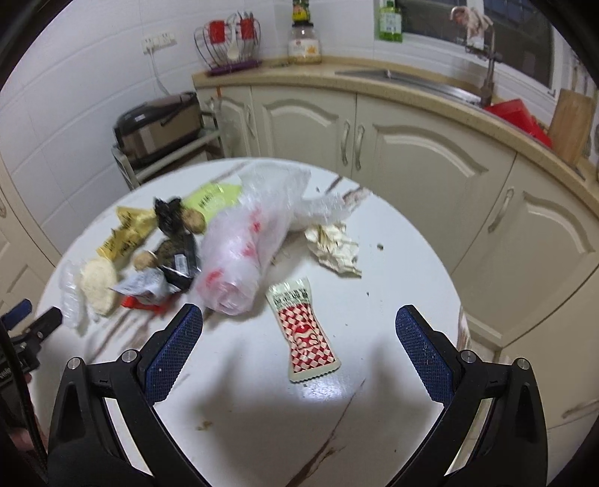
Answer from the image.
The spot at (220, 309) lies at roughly 16.3 cm from the camera.
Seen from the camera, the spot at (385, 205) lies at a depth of 26.2 cm.
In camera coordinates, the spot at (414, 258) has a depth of 20.7 cm.
